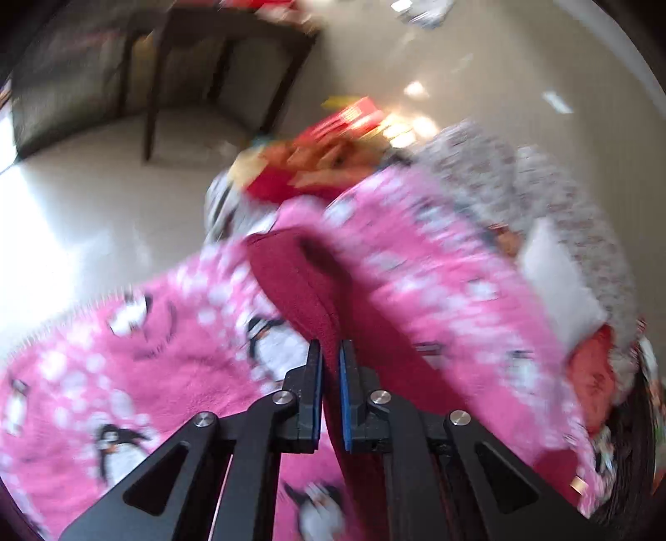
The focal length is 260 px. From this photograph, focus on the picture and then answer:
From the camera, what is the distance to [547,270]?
1.679 ft

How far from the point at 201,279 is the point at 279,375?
0.096 meters

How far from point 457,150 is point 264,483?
831mm

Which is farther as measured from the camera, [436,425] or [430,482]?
[436,425]

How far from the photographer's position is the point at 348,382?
78 mm

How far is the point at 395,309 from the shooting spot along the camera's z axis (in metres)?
0.181

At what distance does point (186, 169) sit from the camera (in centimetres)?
108.0

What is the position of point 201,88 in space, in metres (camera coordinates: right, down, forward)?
(-1.038, -1.536, 1.427)

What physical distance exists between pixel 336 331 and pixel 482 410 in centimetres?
13.3

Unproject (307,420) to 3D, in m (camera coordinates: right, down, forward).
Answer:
(-0.007, 0.039, 0.064)

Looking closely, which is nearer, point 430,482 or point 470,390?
point 430,482

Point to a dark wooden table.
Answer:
[239, 26]

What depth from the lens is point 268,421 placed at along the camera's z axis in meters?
0.059

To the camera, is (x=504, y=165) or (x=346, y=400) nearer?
(x=346, y=400)

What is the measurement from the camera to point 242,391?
13.5cm

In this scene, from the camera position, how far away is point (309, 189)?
0.307 meters

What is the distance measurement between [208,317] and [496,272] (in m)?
0.296

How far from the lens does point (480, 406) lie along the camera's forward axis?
0.488 ft
